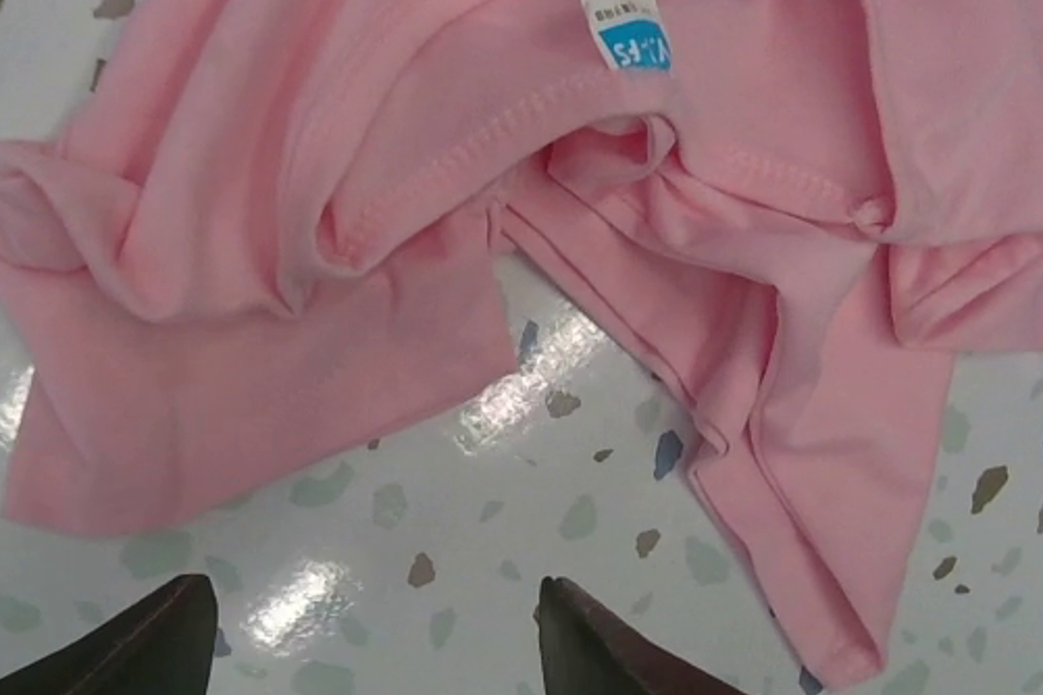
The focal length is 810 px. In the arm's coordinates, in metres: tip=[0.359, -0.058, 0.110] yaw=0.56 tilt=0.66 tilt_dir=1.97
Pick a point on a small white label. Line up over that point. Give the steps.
Small white label: pixel (621, 5)
Going straight down, the gripper lands at: (346, 478)
Error right in the picture ≈ 0.065 m
Error up in the picture ≈ 0.123 m
Picture right, in the arm's axes = (cos(yaw), sin(yaw)) = (cos(0.56), sin(0.56)) = (0.847, 0.531)
Picture up, in the arm's axes = (-sin(yaw), cos(yaw)) = (-0.531, 0.847)
Move = error right × picture right + error up × picture up = 0.065 × (0.847, 0.531) + 0.123 × (-0.531, 0.847) = (-0.010, 0.139) m
New position = tip + move = (0.359, -0.058) + (-0.010, 0.139) = (0.349, 0.081) m
Distance to move = √((-0.010)² + 0.139²) = 0.139 m
Lined up before the move (within 0.02 m)? 0.139 ≥ 0.02, so no
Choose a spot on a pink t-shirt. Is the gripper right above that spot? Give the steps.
Pink t-shirt: pixel (242, 273)
Going straight down, the gripper lands at: (346, 478)
Error right in the picture ≈ -0.027 m
Error up in the picture ≈ 0.058 m
Picture right, in the arm's axes = (cos(yaw), sin(yaw)) = (cos(0.56), sin(0.56)) = (0.847, 0.531)
Picture up, in the arm's axes = (-sin(yaw), cos(yaw)) = (-0.531, 0.847)
Move = error right × picture right + error up × picture up = -0.027 × (0.847, 0.531) + 0.058 × (-0.531, 0.847) = (-0.054, 0.035) m
New position = tip + move = (0.359, -0.058) + (-0.054, 0.035) = (0.305, -0.023) m
Distance to move = √((-0.054)² + 0.035²) = 0.064 m
Lined up (within 0.02 m)? 0.064 ≥ 0.02, so no
